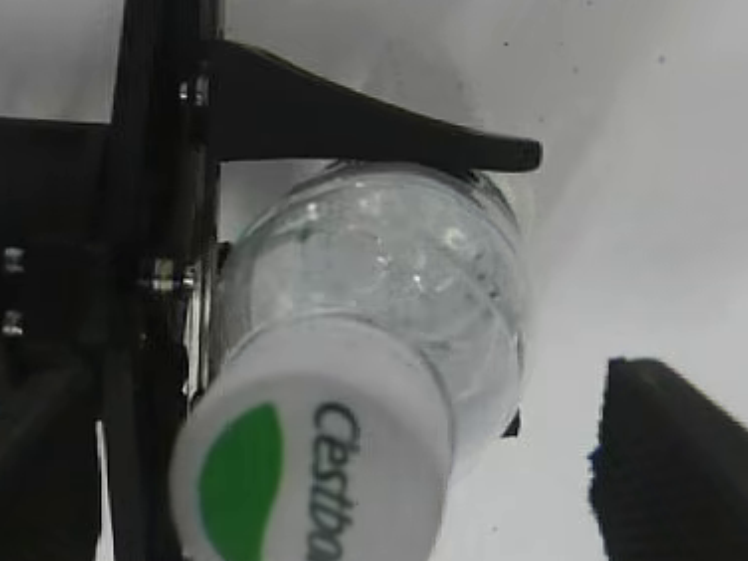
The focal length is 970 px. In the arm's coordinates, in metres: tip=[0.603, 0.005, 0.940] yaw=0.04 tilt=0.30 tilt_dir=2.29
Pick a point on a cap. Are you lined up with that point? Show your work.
Cap: pixel (335, 558)
Where the gripper would land: (351, 436)
Gap right in the image ≈ 0.001 m
Gap up in the image ≈ -0.006 m
Image right, in the arm's axes = (cos(yaw), sin(yaw)) = (cos(0.04), sin(0.04)) = (0.999, 0.040)
Image up, in the arm's axes = (-sin(yaw), cos(yaw)) = (-0.040, 0.999)
Move = gap right * image right + gap up * image up = 0.001 * (0.999, 0.040) + (-0.006) * (-0.040, 0.999) = (0.001, -0.006) m
Target = tip + move = (0.603, 0.005) + (0.001, -0.006) = (0.604, -0.001) m
Length of the move = sqrt(0.001^2 + (-0.006)^2) = 0.006 m
Lined up (within 0.02 m)? 0.006 < 0.02, so yes
